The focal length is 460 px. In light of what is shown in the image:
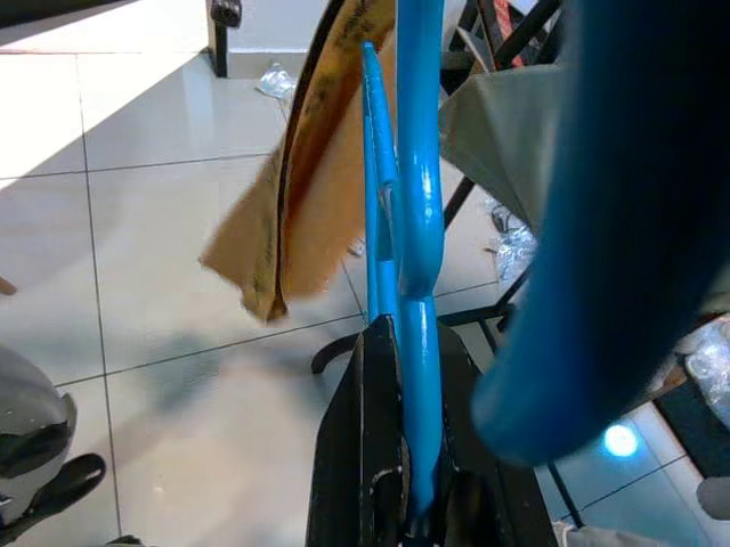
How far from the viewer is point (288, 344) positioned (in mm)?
981

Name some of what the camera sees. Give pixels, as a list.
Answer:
- hanger [415, 170]

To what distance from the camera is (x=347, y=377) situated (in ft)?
0.27

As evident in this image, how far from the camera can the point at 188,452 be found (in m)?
0.83

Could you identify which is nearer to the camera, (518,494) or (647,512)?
(518,494)

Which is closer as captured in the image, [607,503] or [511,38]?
[511,38]

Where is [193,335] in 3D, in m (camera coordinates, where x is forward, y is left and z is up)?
(0.955, 0.350, -0.151)

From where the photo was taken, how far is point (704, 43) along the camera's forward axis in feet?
0.16

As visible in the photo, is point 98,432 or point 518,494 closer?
point 518,494

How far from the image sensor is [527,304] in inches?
2.43

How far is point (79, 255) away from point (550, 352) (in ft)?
3.77

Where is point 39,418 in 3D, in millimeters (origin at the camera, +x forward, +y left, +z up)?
(504, 354, -172)

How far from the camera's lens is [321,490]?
0.213 ft

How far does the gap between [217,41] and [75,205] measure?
61.0cm

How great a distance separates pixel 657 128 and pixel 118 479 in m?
0.95

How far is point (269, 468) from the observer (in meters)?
0.84

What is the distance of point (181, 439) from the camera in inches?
33.25
